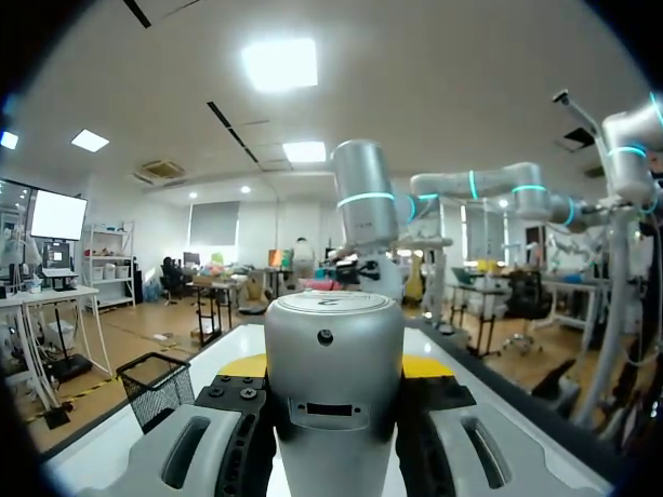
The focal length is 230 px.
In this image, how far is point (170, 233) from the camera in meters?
4.608

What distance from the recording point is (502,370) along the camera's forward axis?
1.430m

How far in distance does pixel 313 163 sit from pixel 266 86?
2.145 meters

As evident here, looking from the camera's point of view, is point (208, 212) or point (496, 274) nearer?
point (496, 274)

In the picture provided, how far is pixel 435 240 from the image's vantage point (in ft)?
6.578

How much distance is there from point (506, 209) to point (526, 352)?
12.446 ft

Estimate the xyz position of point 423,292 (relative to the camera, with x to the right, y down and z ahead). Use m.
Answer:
(1.711, 0.810, 3.981)

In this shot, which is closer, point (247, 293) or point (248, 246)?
point (247, 293)

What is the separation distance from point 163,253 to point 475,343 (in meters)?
6.193

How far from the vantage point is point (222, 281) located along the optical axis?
2100mm

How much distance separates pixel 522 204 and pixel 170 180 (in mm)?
5329

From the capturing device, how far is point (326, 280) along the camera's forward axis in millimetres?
1908

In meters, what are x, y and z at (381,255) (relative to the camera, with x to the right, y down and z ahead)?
(0.080, 0.011, 0.366)

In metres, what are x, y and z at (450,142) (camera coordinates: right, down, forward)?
(1.644, -1.515, 2.651)

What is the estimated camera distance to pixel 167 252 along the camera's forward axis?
450.6 cm

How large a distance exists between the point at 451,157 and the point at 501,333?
9.109 ft

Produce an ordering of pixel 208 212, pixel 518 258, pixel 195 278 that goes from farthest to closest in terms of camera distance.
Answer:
pixel 208 212 > pixel 518 258 > pixel 195 278

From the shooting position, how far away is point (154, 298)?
155.09 inches

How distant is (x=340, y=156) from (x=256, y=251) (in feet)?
15.677

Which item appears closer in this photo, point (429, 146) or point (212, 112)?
point (212, 112)

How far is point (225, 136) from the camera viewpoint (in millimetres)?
2620

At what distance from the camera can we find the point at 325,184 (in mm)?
4520

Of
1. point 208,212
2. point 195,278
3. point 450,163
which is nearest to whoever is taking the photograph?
point 195,278
